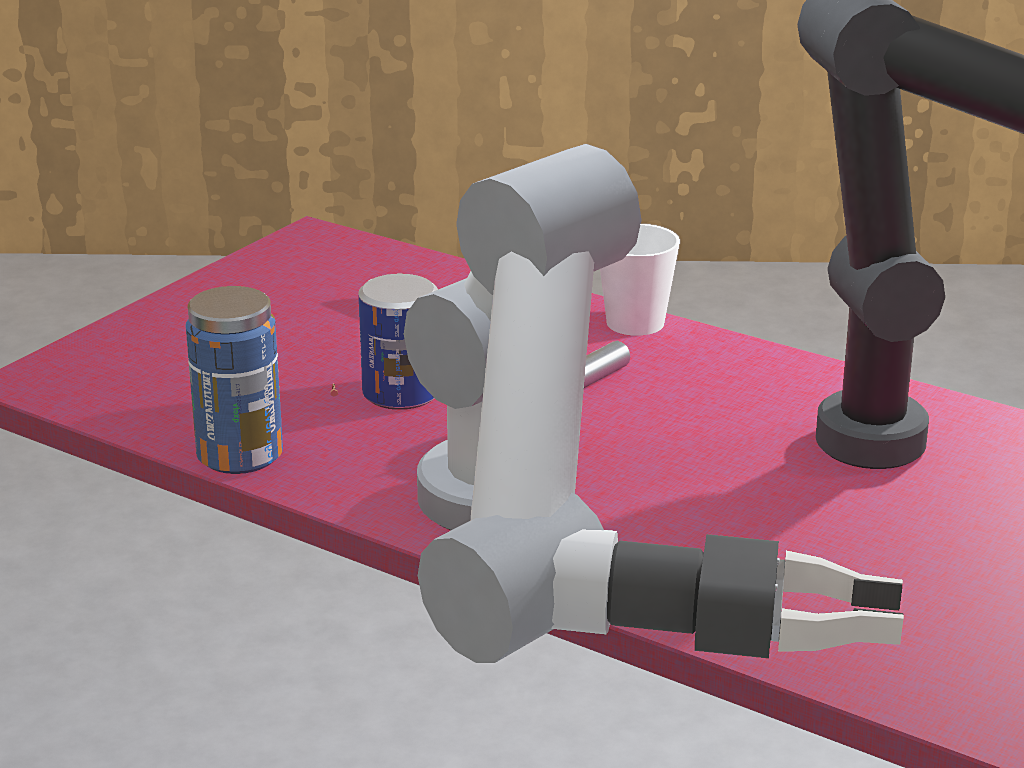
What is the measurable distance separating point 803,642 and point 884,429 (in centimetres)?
41.0

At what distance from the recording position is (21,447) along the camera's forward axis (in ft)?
11.68

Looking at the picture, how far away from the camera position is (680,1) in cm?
404.5

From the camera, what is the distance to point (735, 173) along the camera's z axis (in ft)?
13.81

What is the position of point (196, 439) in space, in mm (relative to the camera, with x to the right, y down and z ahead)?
(-279, 49, 1751)

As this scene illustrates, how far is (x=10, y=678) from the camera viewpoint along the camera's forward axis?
2932 mm

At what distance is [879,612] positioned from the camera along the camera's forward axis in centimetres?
138.8

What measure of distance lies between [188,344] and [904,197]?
0.62m

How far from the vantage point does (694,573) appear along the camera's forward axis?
140.2cm

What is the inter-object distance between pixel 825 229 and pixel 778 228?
3.97 inches

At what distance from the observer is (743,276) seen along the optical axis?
4232mm

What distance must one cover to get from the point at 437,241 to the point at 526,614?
295.5 cm

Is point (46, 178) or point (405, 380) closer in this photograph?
point (405, 380)

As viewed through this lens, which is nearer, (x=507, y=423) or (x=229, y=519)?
(x=507, y=423)

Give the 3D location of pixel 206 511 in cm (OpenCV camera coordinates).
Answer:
(-51.8, 21.6, 336.1)

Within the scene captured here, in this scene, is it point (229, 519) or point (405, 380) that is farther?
point (229, 519)

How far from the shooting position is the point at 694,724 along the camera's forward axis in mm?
2831

